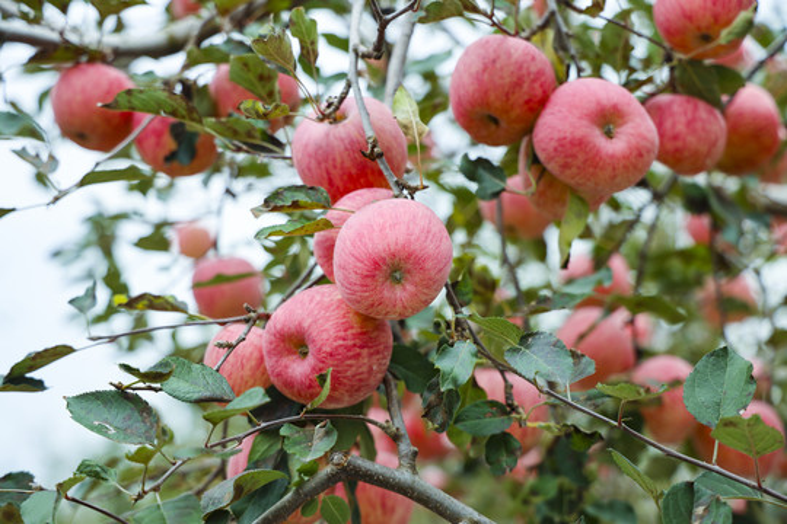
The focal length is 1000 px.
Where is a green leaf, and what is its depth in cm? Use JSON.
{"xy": [115, 415], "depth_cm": 61.5}
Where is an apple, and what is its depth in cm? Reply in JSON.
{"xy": [595, 137], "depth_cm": 74.8}
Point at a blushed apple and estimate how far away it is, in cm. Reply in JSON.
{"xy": [325, 348], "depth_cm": 65.0}
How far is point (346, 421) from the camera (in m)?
0.705
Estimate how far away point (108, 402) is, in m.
0.620
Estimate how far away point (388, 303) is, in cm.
62.7
